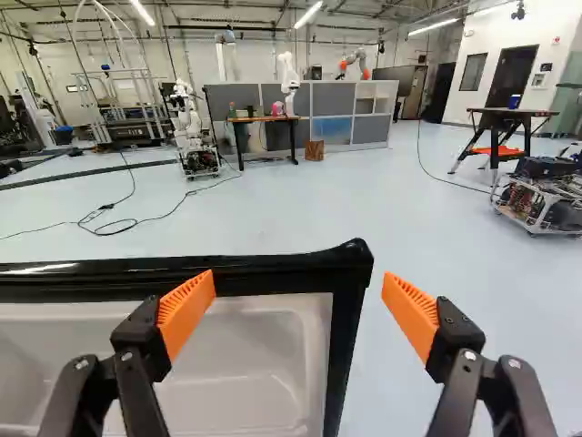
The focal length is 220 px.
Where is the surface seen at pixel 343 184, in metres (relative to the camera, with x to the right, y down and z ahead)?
(0.545, -0.541, 2.724)

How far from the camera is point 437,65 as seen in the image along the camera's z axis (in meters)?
7.781

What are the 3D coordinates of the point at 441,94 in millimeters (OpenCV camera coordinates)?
(5048, -4753, 7633)

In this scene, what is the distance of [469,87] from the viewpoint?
695.0cm

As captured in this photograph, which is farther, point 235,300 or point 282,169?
point 282,169

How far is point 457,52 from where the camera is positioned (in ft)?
23.468

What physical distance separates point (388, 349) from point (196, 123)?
3.063 metres

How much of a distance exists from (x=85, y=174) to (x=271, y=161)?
2914 millimetres

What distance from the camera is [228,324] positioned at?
203mm

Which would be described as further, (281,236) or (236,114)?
(236,114)

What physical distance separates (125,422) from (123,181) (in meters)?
3.869

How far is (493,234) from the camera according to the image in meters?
1.710

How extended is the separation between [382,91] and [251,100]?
245.4 cm

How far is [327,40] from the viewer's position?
686.8 centimetres

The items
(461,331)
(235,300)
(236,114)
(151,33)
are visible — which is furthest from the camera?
(151,33)

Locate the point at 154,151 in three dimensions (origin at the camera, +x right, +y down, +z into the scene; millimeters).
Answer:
(-3066, -1599, 4533)

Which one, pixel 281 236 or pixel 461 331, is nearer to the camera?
pixel 461 331

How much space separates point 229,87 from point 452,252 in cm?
343.2

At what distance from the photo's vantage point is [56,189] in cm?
280.5

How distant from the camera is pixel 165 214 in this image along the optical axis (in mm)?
2114

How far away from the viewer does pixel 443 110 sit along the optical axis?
25.239ft

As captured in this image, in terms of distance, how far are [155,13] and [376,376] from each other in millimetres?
9285

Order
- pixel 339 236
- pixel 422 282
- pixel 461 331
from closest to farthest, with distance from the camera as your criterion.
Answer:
pixel 461 331 < pixel 422 282 < pixel 339 236
